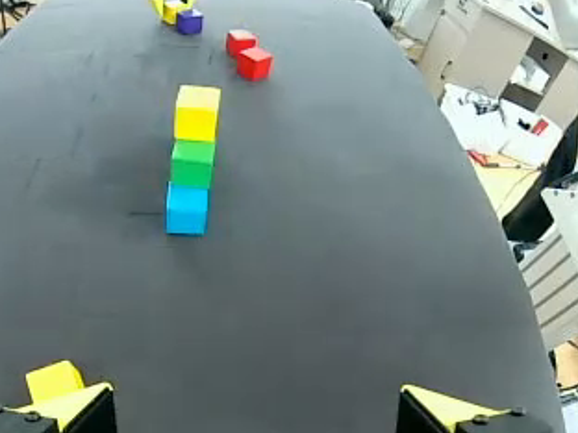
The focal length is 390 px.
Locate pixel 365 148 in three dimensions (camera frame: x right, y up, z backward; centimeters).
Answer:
(8.7, 7.7, -43.1)

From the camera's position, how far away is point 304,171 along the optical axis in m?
0.38

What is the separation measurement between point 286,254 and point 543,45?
99.06 inches

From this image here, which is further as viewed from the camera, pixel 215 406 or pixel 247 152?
pixel 247 152

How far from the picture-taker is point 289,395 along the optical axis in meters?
0.24

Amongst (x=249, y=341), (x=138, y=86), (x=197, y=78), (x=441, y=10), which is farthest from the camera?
(x=441, y=10)

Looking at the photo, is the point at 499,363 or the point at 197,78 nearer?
the point at 499,363

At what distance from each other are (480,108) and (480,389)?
6.332 feet

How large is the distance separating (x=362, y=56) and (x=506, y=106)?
5.808ft

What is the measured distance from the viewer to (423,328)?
0.984ft

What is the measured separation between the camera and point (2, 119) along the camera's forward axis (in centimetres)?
34.2

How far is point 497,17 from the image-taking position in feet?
5.25

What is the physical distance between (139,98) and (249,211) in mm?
197

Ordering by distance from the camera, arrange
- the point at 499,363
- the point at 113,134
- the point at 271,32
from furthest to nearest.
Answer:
the point at 271,32, the point at 113,134, the point at 499,363

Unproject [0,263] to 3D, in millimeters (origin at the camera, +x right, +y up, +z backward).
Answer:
(-225, -33, -244)

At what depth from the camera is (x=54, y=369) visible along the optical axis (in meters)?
0.19

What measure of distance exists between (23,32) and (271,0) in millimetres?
462

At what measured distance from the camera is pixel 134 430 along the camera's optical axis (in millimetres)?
201

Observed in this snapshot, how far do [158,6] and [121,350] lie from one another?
51.5 centimetres

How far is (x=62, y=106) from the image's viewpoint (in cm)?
37.2

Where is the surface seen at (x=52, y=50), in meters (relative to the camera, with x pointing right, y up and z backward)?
(-0.327, 0.246, -0.446)

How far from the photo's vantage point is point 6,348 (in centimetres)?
20.6

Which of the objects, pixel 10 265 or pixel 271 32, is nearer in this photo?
pixel 10 265
